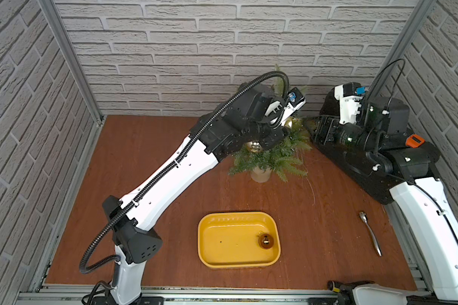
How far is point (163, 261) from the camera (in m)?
0.846
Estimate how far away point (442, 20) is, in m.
0.817
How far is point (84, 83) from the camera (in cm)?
110.0
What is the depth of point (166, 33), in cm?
96.7
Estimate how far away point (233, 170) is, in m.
0.935
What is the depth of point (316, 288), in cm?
80.4
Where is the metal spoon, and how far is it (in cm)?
(363, 215), 92.1 cm
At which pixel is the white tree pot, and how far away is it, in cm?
(258, 176), 100.3 cm
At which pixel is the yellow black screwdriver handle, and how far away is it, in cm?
(335, 286), 78.0 cm
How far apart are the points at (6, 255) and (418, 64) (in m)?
1.363
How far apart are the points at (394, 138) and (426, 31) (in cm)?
61.9
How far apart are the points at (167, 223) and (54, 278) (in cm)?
36.1
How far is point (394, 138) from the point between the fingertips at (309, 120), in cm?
22.3
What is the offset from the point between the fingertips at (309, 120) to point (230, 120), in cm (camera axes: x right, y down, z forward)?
-21.4, 1.7, -17.6
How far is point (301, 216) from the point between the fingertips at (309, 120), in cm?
39.1
